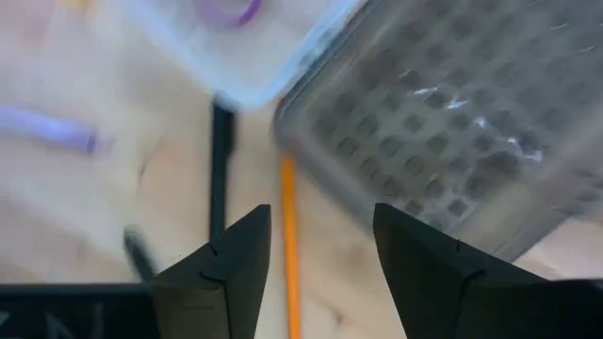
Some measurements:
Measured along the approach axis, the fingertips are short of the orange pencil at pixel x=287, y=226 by 0.07m.
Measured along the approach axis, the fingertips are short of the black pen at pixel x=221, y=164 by 0.08m.
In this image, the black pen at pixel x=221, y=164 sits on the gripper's left.
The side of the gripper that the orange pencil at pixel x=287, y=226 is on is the left.
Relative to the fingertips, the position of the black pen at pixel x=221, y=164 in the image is higher.
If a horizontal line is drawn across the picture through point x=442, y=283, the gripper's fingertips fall above it.
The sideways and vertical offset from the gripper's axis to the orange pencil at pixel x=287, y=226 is 0.02m to the left and 0.04m down.
